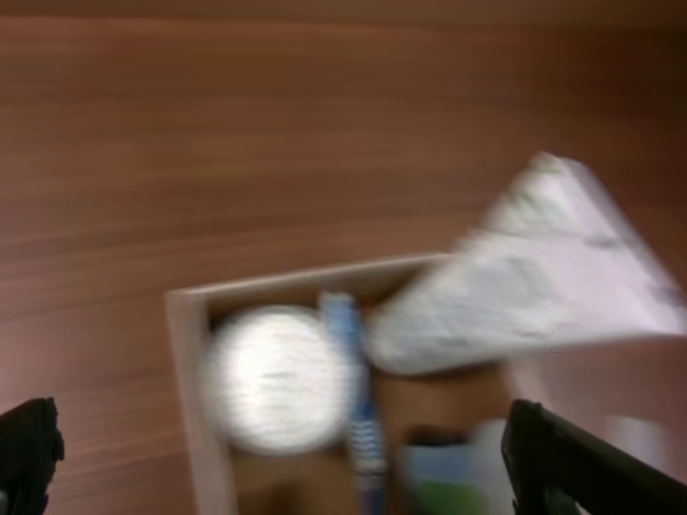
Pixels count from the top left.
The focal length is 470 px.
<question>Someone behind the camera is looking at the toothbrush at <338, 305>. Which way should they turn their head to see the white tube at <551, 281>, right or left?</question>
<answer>Right.</answer>
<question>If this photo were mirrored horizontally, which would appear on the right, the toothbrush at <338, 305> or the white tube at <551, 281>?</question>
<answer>The toothbrush.</answer>
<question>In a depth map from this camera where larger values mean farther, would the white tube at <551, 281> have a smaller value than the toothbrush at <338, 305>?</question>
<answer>Yes.</answer>
